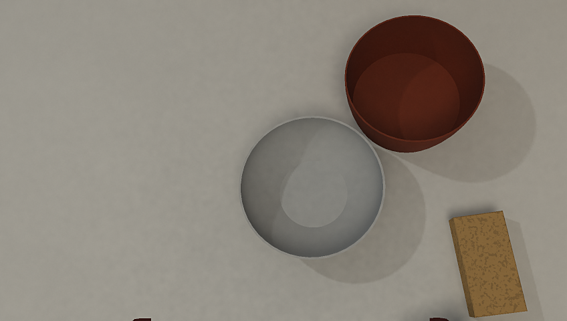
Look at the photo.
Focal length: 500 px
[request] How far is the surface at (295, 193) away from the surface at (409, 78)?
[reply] around 146 millimetres
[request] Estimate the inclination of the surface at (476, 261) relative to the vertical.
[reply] around 90°
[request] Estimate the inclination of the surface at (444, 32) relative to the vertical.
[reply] around 4°
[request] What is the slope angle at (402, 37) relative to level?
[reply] around 82°
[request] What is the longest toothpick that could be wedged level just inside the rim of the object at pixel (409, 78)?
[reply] around 106 millimetres
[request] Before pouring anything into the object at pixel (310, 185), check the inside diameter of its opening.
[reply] around 114 millimetres
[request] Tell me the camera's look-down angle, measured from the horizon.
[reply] around 74°
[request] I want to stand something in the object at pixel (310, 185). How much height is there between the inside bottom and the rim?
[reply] around 36 millimetres
